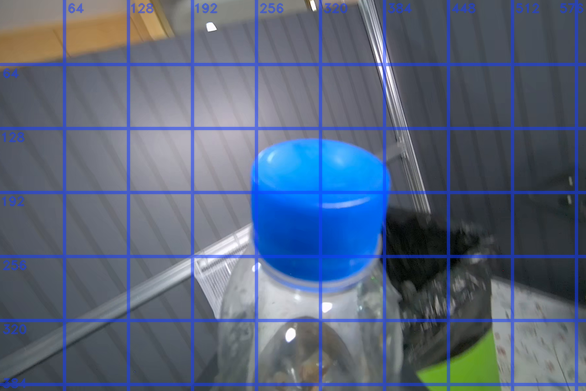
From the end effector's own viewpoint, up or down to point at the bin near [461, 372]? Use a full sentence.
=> In my own camera frame, to point at the bin near [461, 372] I have to go down.
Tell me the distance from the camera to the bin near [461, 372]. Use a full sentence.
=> Along the camera's viewing axis, the bin near [461, 372] is 34.2 cm out.
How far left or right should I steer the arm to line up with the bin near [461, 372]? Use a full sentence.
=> The lateral shift required before the jaws line up with the bin near [461, 372] is 24.3 cm to the right.
